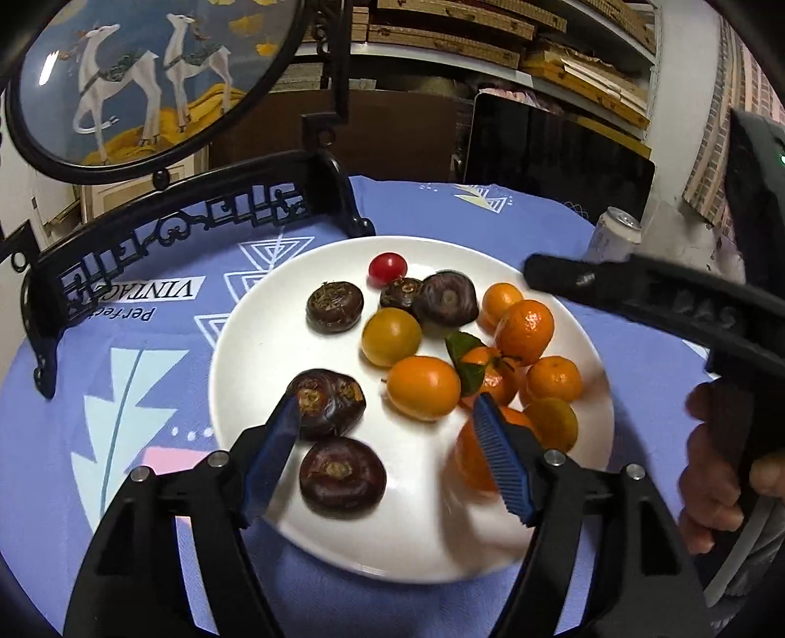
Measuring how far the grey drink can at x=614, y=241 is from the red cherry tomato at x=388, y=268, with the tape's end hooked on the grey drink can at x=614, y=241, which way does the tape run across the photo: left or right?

left

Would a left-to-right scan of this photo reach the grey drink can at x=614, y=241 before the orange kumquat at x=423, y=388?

no

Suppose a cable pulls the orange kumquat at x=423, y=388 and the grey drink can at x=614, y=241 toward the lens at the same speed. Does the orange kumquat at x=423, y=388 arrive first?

yes

